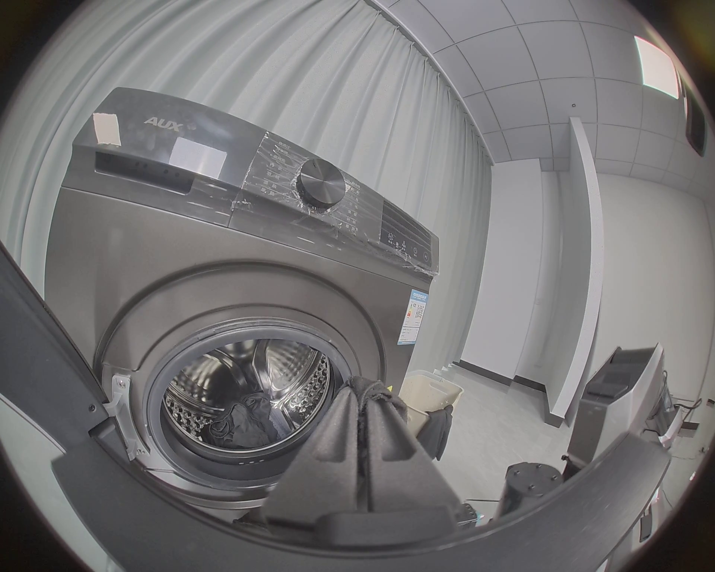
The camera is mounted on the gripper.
So which is further, pixel 207,258 or pixel 233,350?
pixel 233,350
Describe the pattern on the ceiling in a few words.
Grid of square tiles
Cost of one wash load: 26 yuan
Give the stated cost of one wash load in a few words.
26 yuan
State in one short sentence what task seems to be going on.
A gripper is moving dark clothes into or out of a washing machine.
please estimate depth for the drum at 246,395
[m]
0.465
Compute the norm of the vector from pixel 241,387 to the drum at 246,395. [m]
0.028
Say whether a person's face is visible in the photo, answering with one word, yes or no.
No
Quick one: depth of pixel 485,248 (m)?
2.188
